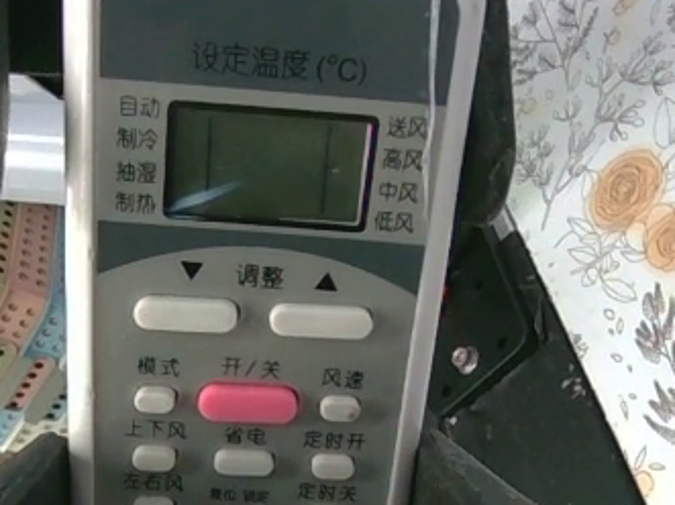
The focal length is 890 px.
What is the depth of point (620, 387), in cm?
36.6
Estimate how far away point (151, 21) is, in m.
0.110
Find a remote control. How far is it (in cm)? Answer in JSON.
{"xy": [276, 25], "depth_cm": 11.0}
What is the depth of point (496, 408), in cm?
42.3
